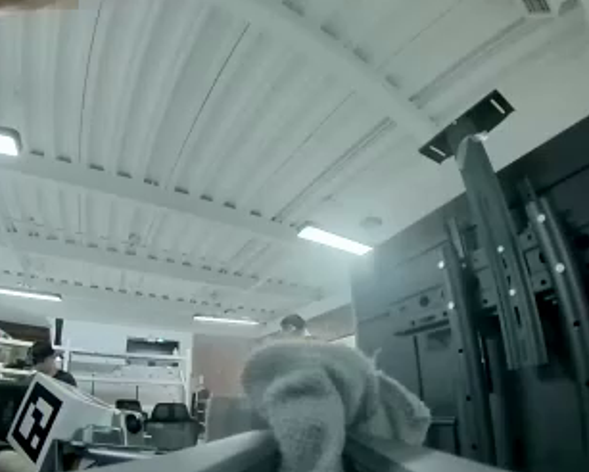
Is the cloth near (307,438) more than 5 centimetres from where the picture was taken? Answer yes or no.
Yes.

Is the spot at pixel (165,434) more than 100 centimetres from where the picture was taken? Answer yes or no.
Yes.

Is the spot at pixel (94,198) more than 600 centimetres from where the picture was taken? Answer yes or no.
No.

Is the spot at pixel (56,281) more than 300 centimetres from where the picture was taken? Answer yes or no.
Yes.

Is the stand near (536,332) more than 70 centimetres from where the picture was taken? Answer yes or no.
No.

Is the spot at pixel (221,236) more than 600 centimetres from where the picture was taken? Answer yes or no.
No.

